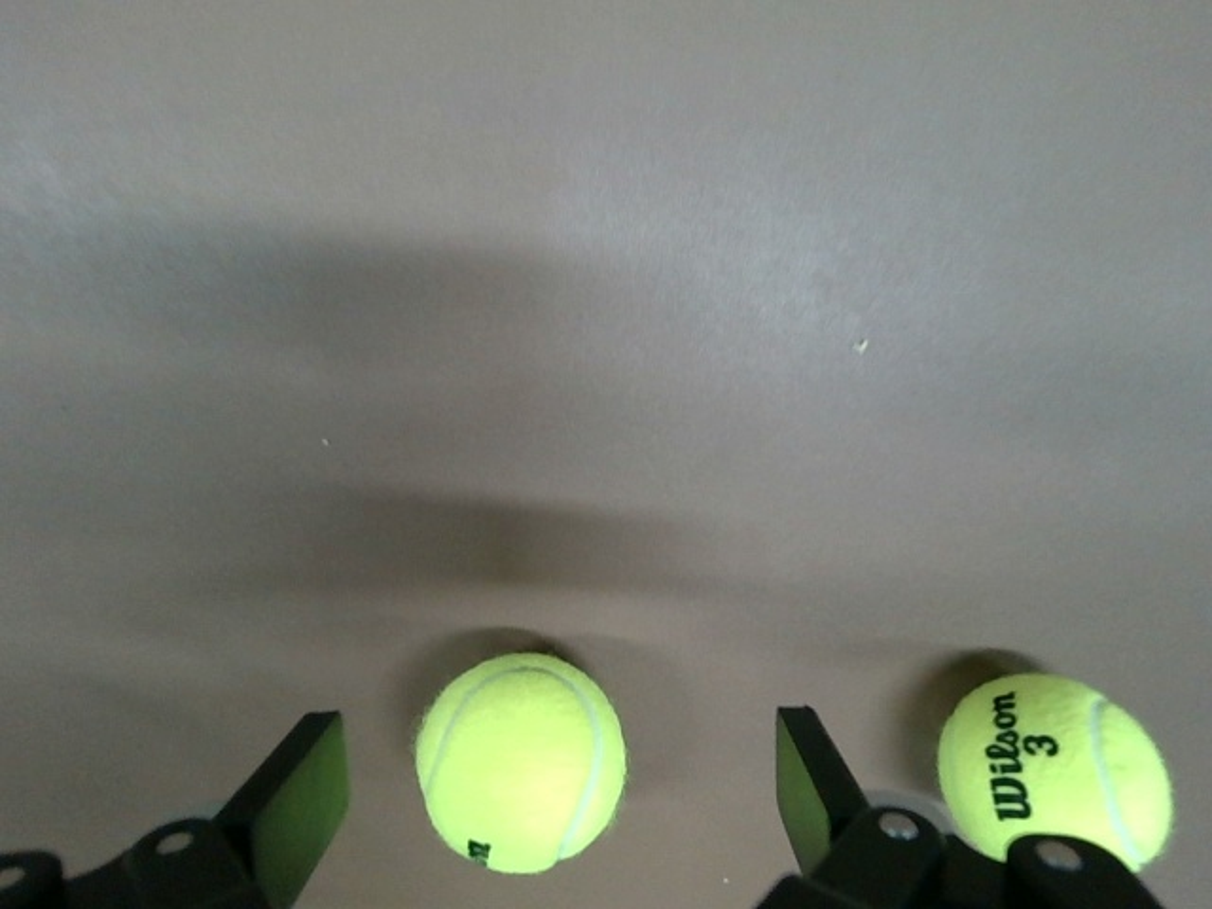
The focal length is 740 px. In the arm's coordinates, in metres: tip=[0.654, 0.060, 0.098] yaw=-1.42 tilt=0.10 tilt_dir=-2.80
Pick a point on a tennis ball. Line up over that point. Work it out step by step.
Tennis ball: at (519, 743)
Going straight down, the gripper lands at: (571, 569)
Offset right in the image ≈ -0.015 m
Offset up in the image ≈ -0.034 m
Image right, in the arm's axes = (cos(yaw), sin(yaw)) = (cos(-1.42), sin(-1.42)) = (0.150, -0.989)
Image up, in the arm's axes = (-sin(yaw), cos(yaw)) = (0.989, 0.150)
Move = offset right · image right + offset up · image up = -0.015 · (0.150, -0.989) + (-0.034) · (0.989, 0.150) = (-0.036, 0.010) m
Target = tip + move = (0.654, 0.060) + (-0.036, 0.010) = (0.618, 0.070) m
Length of the move = √((-0.036)² + 0.010²) = 0.037 m
Lined up to begin with (within 0.02 m)? 0.037 ≥ 0.02, so no
